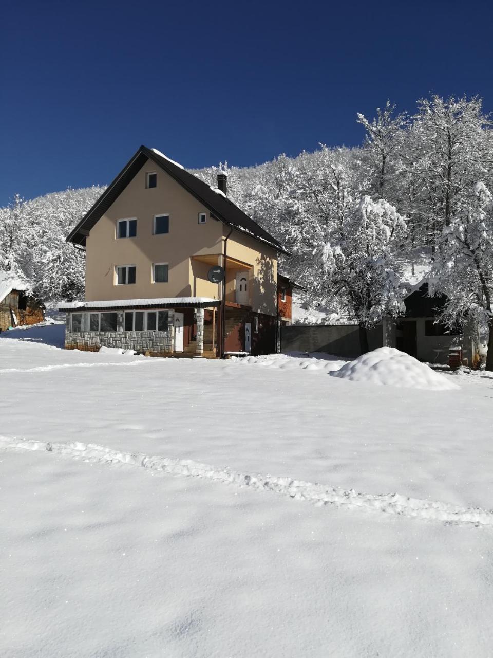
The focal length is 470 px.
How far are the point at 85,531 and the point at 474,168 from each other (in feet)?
131

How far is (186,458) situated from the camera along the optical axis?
4820mm

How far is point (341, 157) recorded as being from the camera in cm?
6000

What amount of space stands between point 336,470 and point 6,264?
56.1m

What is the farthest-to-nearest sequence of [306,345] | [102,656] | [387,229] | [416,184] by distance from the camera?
[416,184], [306,345], [387,229], [102,656]

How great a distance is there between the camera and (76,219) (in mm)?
68812

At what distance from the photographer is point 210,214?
2428cm

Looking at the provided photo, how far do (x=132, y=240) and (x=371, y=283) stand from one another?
13180mm

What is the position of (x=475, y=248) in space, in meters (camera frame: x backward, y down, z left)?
(-17.80, -3.06, -8.65)

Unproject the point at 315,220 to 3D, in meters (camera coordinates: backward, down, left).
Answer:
(-38.84, -8.92, -5.65)

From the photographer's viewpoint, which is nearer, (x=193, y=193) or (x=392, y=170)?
(x=193, y=193)

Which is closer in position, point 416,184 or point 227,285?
point 227,285

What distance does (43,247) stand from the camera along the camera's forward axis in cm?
4934

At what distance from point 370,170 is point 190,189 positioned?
24.1 meters

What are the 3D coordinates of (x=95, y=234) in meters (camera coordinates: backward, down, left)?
(-27.42, -5.52, 8.78)

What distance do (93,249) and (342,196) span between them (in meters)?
20.8

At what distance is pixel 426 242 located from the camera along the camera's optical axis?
135 feet

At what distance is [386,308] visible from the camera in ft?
75.8

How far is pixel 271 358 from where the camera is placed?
795 inches

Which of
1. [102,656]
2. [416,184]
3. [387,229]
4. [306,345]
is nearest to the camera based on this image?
[102,656]

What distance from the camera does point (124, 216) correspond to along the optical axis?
87.5ft

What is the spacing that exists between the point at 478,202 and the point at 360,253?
20.2 ft

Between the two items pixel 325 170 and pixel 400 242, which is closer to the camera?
pixel 400 242
